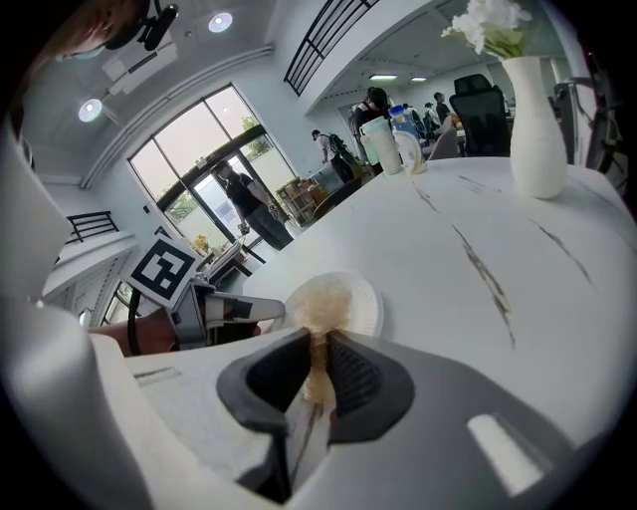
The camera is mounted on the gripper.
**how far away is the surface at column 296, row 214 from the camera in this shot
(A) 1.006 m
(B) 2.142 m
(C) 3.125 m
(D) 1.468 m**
(C)

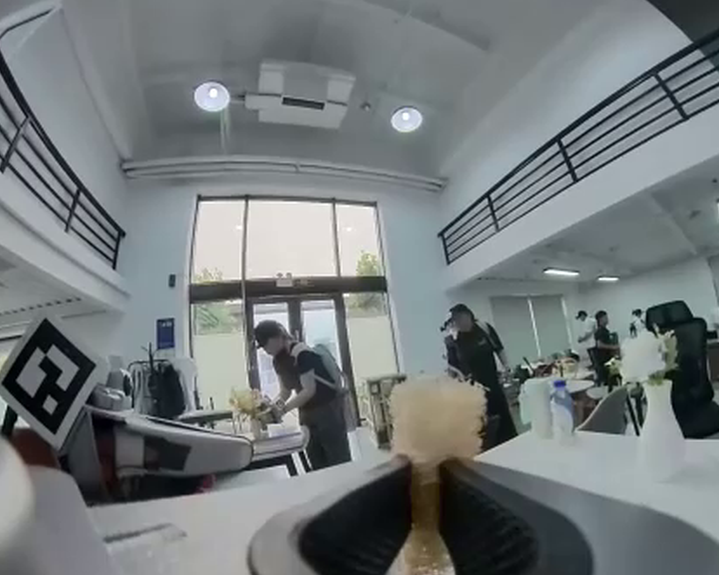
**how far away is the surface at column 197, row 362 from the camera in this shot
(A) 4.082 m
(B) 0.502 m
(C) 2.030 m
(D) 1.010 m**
(A)

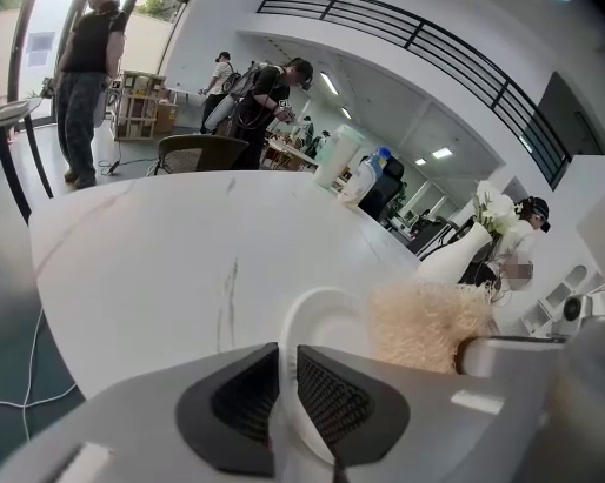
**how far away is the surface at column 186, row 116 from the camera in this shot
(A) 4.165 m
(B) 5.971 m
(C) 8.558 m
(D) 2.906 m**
(D)

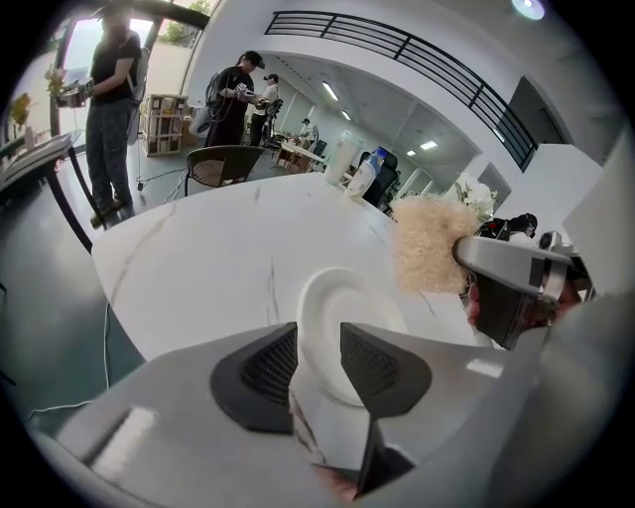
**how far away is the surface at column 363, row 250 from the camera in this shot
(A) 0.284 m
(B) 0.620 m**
(A)

